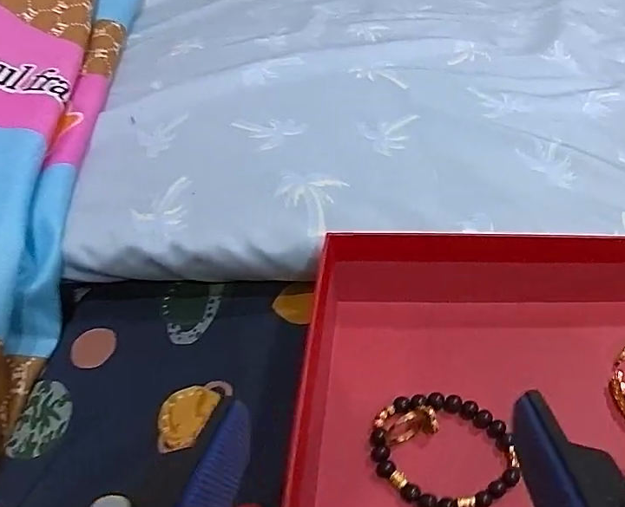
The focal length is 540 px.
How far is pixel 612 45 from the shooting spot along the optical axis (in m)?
0.447

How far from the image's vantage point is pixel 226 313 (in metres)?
0.297

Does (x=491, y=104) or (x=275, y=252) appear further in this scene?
(x=491, y=104)

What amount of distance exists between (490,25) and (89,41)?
386 millimetres

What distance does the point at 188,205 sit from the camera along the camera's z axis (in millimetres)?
304

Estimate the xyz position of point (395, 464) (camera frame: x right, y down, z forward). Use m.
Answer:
(0.035, 0.092, 0.218)

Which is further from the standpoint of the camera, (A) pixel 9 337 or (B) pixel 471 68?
(B) pixel 471 68

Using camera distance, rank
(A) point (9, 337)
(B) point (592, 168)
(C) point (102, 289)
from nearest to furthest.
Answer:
(A) point (9, 337) → (B) point (592, 168) → (C) point (102, 289)

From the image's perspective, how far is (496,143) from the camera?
32.6 centimetres

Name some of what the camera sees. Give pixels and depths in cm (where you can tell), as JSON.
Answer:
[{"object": "red tray", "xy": [550, 257], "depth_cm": 25.0}, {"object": "dark bead bracelet", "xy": [442, 452]}, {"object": "light blue pillow", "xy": [508, 88], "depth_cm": 37.8}]

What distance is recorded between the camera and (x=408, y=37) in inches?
18.05

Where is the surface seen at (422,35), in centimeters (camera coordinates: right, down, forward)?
(9.8, -20.4, 46.1)

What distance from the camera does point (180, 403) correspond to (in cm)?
25.6

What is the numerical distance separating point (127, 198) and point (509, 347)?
238mm

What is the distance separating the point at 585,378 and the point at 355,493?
0.126 meters

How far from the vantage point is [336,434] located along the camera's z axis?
0.233 m

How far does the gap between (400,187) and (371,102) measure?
0.100 meters

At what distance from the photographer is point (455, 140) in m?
0.332
